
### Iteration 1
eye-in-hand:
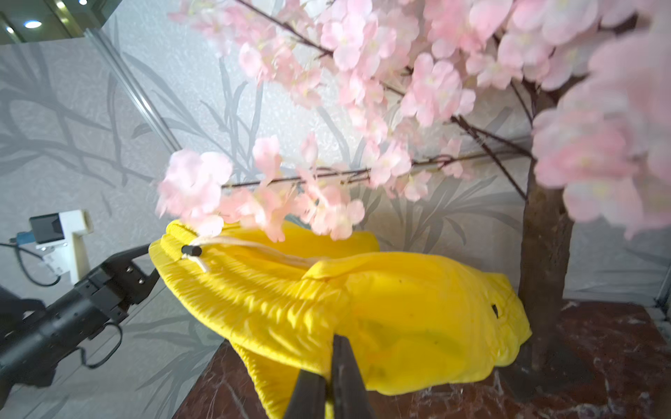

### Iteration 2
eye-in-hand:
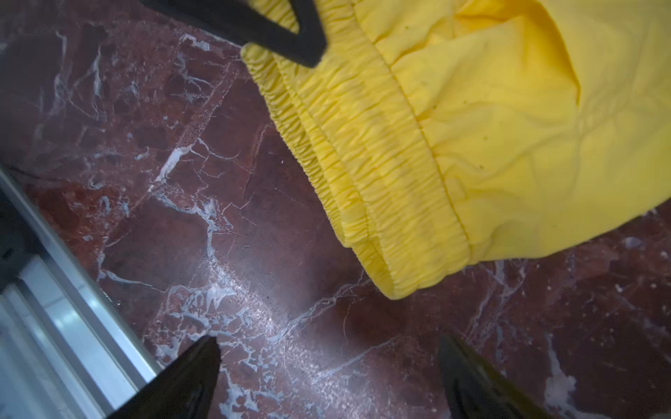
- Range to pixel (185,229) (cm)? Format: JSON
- {"result_cm": 20.0}
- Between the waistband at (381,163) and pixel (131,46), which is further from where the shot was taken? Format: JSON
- {"result": "pixel (131,46)"}
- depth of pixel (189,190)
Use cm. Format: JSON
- {"result_cm": 20.6}
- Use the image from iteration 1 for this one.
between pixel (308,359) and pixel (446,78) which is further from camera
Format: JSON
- {"result": "pixel (446,78)"}
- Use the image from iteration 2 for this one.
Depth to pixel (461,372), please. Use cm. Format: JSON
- {"result_cm": 7.9}
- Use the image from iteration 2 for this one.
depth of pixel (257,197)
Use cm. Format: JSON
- {"result_cm": 19.8}
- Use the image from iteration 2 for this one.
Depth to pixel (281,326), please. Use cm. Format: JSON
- {"result_cm": 17.8}
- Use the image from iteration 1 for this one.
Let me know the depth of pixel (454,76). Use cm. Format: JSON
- {"result_cm": 22.3}
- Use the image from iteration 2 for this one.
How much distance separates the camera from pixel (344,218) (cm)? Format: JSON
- {"result_cm": 13.5}
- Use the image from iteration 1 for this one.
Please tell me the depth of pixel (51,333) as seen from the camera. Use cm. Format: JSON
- {"result_cm": 27.7}
